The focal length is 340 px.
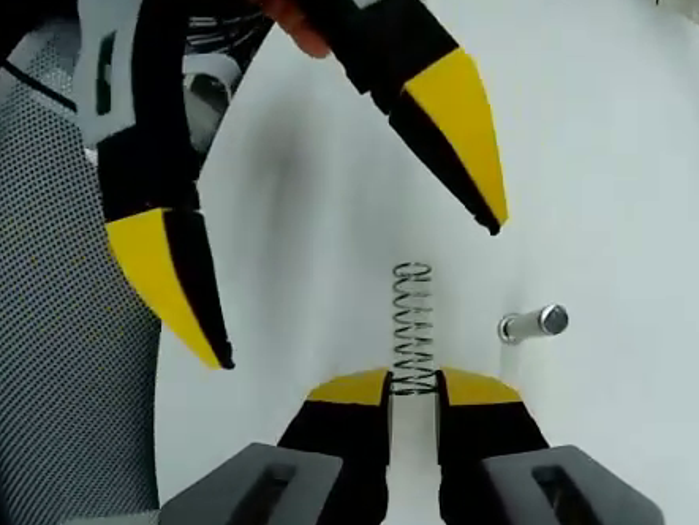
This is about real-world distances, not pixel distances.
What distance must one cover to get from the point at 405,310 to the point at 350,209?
6.7 cm

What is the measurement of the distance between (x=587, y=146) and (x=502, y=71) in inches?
3.42

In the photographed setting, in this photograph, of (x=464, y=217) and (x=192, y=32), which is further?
(x=192, y=32)

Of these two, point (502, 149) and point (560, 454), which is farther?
point (502, 149)

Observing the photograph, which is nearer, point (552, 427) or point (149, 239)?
point (149, 239)

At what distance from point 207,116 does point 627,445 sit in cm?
36.8

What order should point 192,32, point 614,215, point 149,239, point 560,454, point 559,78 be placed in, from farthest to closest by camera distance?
point 192,32 > point 559,78 > point 614,215 > point 149,239 > point 560,454

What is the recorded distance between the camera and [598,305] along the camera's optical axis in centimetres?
15.0

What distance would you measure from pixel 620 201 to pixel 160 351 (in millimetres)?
320

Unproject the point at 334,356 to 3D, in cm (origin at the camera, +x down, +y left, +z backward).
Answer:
(5.0, 0.9, -17.4)

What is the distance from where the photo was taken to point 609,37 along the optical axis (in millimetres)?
197

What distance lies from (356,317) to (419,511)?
0.379 ft

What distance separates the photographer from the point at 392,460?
0.499 feet

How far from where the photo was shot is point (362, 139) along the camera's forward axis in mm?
207

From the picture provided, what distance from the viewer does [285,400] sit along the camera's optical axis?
0.172 m

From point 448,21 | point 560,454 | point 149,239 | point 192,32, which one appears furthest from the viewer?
point 192,32

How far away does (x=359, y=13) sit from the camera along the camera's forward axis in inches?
2.49

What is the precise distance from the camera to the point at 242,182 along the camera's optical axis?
8.53 inches

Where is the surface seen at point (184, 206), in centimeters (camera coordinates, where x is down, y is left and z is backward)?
(-1.4, 4.5, -8.1)

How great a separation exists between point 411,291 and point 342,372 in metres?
0.057

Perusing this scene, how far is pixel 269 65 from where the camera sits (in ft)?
0.817

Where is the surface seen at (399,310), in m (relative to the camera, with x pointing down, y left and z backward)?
(0.025, -0.026, -0.173)

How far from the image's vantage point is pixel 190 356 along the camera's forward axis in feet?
0.626
